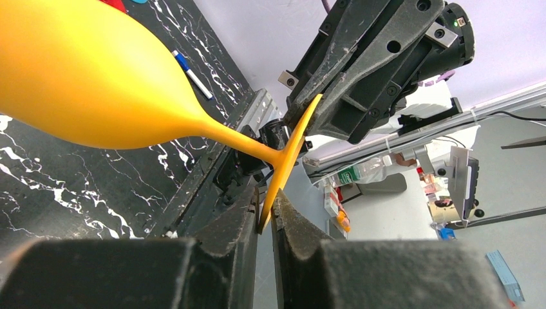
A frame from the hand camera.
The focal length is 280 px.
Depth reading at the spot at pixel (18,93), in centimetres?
10.8 centimeters

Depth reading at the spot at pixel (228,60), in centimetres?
68.5 centimeters

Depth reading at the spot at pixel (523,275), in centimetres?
202.7 centimeters

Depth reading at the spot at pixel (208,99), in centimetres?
56.0 centimeters

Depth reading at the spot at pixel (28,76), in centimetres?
10.5 centimeters

